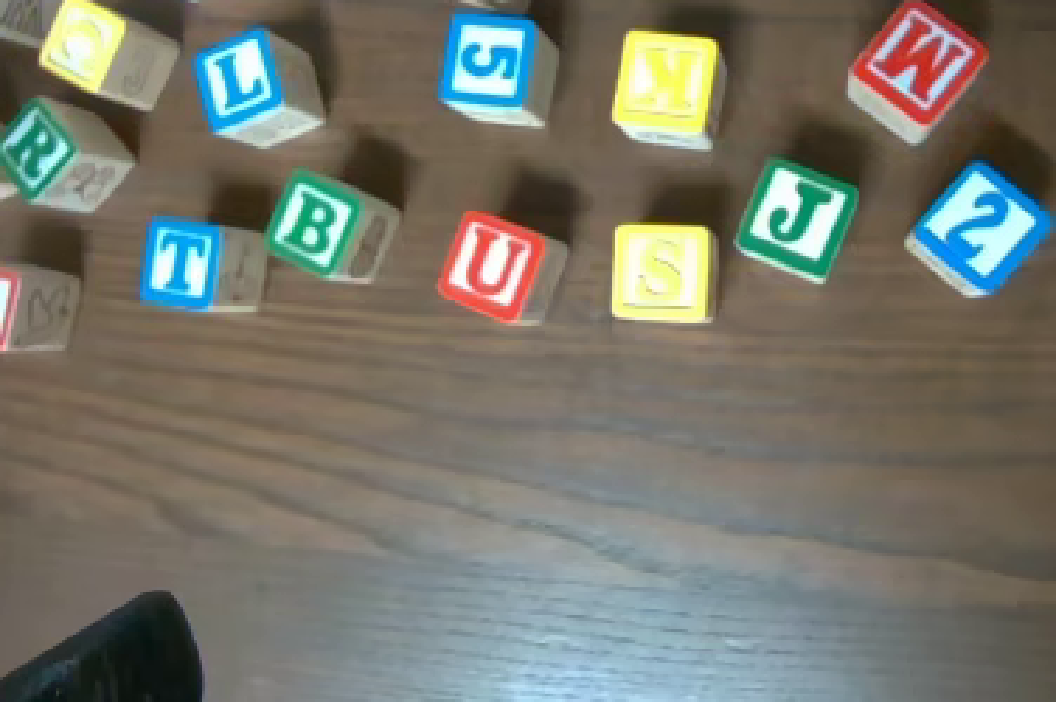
### Guess how far the yellow-topped end cube seen at (664, 293) is from the lens. [inches] Roughly is fine. Leave out the unit.
11

### The green cube seen at (799, 209) and the yellow cube seen at (88, 29): which one is nearer to the camera?
green cube

